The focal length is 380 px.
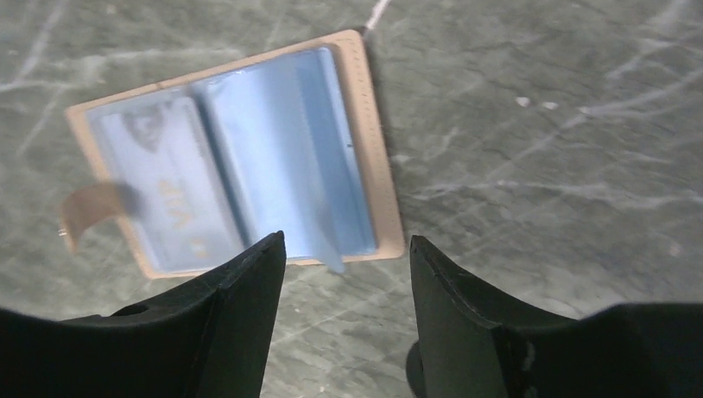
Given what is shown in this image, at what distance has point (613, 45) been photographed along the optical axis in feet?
0.45

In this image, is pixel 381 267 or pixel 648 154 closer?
pixel 648 154

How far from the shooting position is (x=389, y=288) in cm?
19.7

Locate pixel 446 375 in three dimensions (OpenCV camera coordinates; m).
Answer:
(0.021, 0.040, 0.084)

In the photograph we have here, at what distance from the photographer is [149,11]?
173 mm

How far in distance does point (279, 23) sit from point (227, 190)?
8.1cm

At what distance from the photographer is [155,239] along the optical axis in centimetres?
20.6

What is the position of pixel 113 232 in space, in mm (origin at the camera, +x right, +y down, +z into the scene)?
(-142, 20, 226)

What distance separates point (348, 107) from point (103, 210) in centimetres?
14.9

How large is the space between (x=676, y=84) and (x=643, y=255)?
7.3 cm

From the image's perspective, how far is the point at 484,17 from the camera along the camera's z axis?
144 mm

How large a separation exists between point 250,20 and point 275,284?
0.375 feet

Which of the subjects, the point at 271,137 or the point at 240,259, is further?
the point at 271,137

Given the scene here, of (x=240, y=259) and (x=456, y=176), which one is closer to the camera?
(x=240, y=259)

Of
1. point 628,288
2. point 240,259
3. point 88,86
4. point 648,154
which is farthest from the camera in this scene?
point 88,86

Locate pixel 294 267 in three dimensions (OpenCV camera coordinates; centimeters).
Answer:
(-3.1, 3.7, 20.5)

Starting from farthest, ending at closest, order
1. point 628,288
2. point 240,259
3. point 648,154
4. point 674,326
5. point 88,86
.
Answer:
point 88,86
point 628,288
point 648,154
point 240,259
point 674,326

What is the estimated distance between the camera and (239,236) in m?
0.20

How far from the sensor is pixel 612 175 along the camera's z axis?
15.3 centimetres

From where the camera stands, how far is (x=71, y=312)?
261 mm

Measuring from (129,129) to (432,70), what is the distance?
14.7cm

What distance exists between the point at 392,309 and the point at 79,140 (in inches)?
7.67

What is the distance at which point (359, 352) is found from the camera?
21.6 centimetres
